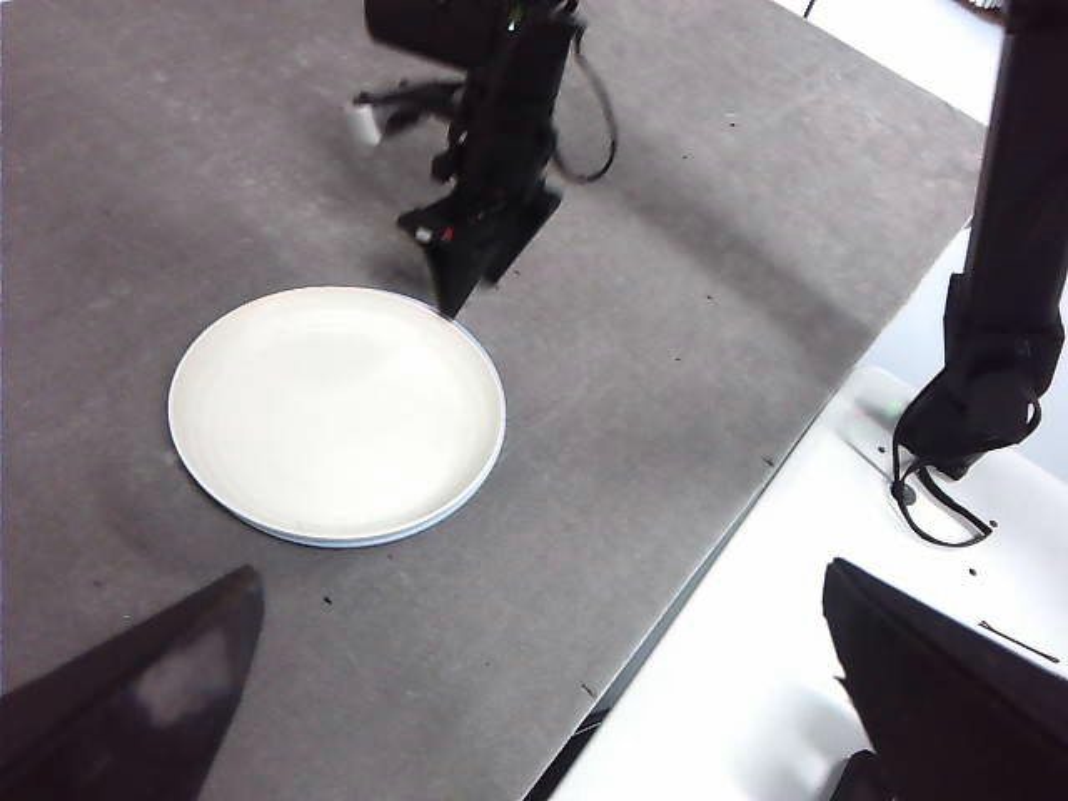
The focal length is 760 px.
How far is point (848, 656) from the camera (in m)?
0.111
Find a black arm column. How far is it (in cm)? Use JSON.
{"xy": [1002, 252], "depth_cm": 47.6}
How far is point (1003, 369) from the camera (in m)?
0.496
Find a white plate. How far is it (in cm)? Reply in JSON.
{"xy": [334, 409], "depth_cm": 50.6}
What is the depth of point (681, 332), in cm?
61.7
